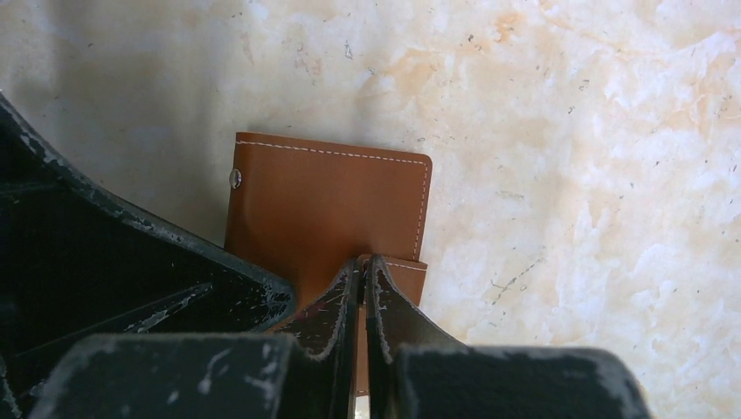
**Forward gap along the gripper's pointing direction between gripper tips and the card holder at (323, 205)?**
1 cm

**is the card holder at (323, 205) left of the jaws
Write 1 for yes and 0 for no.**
1

